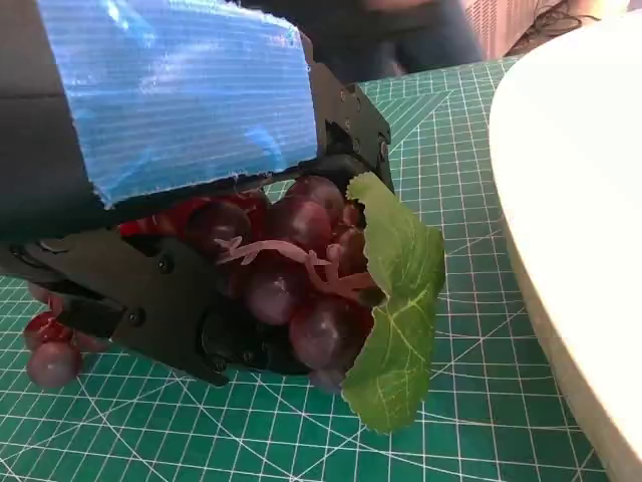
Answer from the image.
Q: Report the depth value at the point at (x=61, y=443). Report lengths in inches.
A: 5.6 inches
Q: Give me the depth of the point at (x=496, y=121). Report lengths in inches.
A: 4.7 inches
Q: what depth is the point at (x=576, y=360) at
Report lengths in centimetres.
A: 6.4 centimetres
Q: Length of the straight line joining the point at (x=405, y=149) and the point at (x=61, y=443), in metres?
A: 0.215 metres
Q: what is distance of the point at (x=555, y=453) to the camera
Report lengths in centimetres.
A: 10.3 centimetres
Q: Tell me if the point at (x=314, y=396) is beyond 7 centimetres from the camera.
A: yes
